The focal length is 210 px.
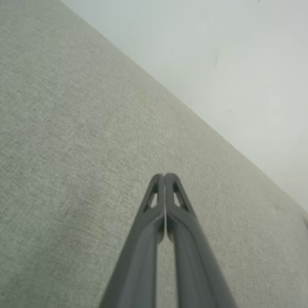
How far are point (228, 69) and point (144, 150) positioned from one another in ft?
1.641

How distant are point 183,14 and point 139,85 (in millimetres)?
352

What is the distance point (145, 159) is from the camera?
207 millimetres

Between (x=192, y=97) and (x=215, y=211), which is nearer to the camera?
(x=215, y=211)

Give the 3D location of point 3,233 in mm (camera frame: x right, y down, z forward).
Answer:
(-79, 42, 111)

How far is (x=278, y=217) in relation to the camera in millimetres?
353

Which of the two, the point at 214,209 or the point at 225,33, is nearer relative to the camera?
the point at 214,209

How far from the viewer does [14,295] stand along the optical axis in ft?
0.330

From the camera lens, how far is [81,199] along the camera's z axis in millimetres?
147

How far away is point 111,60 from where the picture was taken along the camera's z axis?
0.289m

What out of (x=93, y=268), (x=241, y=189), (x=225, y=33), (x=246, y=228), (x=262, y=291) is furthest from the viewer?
(x=225, y=33)

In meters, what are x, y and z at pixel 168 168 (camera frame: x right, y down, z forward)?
(0.015, 0.015, 0.223)

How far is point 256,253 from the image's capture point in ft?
0.801

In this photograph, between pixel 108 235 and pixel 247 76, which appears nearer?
pixel 108 235

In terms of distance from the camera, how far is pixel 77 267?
4.89 inches

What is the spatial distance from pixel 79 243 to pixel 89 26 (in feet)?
1.053

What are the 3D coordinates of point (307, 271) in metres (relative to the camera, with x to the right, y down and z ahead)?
(0.237, 0.182, 0.314)

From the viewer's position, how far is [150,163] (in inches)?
8.22

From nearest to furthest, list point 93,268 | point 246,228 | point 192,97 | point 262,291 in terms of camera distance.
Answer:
point 93,268
point 262,291
point 246,228
point 192,97

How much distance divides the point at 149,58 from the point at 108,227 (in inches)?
21.89

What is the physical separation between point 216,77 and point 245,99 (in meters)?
0.123

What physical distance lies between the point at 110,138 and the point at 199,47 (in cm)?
49.1

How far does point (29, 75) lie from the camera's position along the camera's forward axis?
0.175m
